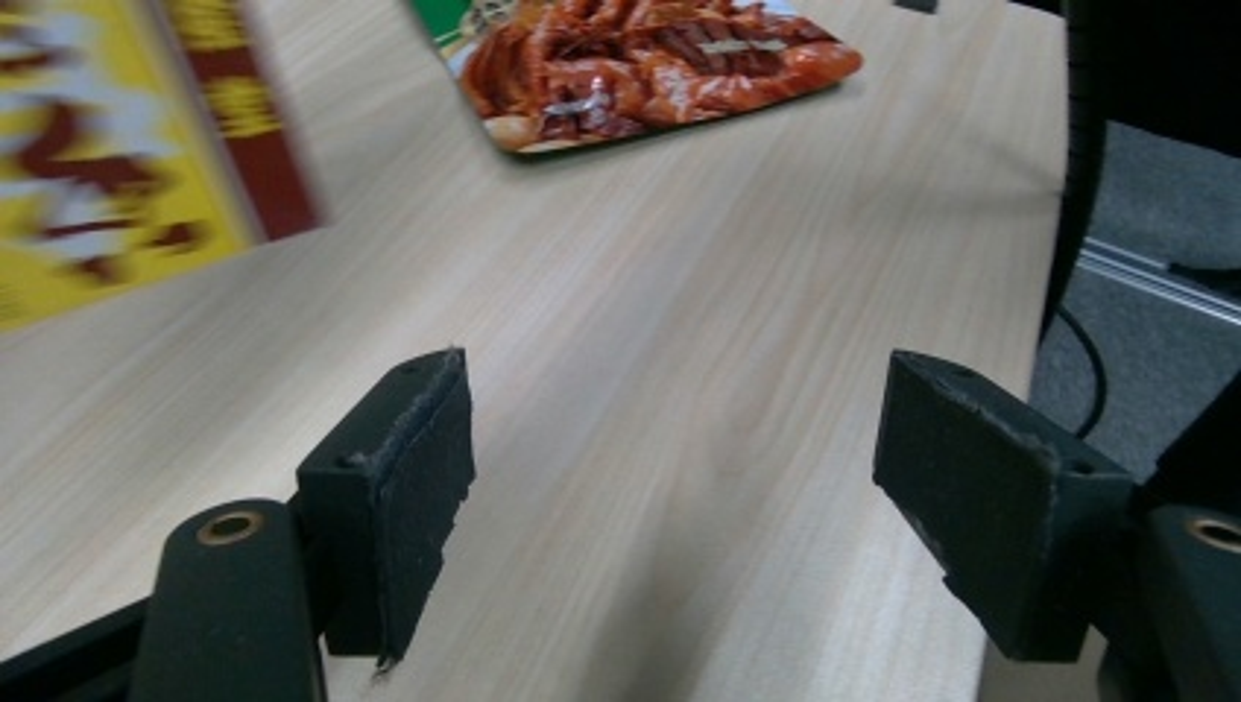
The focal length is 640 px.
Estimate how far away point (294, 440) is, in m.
0.16
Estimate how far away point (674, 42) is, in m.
0.26
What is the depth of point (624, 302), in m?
0.20
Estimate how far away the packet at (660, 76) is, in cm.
26.5
